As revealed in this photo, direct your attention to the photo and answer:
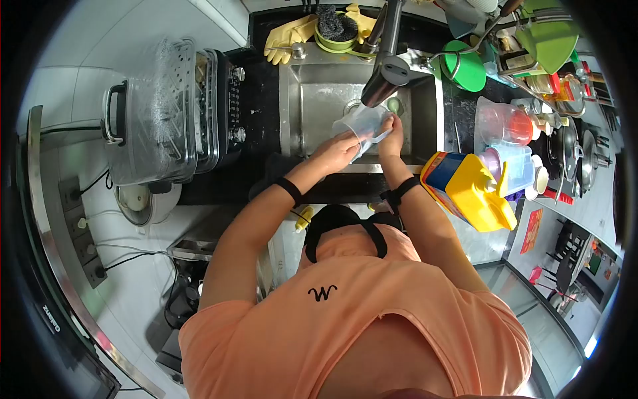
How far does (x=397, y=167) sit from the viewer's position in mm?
418

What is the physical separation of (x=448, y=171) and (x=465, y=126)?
275mm

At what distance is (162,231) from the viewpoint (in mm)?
699

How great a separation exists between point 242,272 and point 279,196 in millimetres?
165

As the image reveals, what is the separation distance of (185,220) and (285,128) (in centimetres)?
76.5

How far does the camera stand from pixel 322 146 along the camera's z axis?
46.2 cm

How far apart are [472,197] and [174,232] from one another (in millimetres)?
1100

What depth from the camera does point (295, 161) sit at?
22.75 inches

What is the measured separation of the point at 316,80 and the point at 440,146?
0.493 meters

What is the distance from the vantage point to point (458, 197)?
1.198 ft

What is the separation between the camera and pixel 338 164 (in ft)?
1.460

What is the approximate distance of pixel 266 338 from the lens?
0.169m

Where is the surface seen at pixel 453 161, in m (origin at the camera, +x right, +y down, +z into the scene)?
(0.327, -0.093, 0.407)

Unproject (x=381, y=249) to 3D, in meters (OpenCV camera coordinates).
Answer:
(0.132, 0.103, 0.401)

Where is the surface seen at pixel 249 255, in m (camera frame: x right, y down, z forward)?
(-0.116, 0.094, 0.326)

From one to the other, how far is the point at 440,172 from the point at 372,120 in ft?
0.735

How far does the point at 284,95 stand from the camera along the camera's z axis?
0.514 metres

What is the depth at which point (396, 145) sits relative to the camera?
44.9 centimetres
